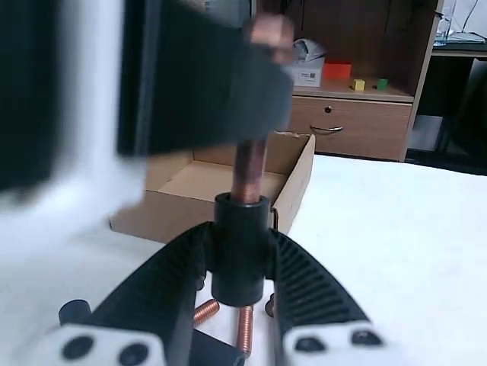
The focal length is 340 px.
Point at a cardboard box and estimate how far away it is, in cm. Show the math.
Position in the image: (307, 72)
Opposite edges: (307, 62), (307, 85)
Span in the image = 85 - 62 = 23 px
Actual span ~ 8.3 cm
Depth = focal length * actual span / span in the image = 340 * 8.3 / 23 = 122.7 cm
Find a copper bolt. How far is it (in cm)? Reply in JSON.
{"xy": [208, 308], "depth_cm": 22.2}
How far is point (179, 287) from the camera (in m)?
0.094
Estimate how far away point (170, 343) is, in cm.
7.6
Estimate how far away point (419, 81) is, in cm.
101.4
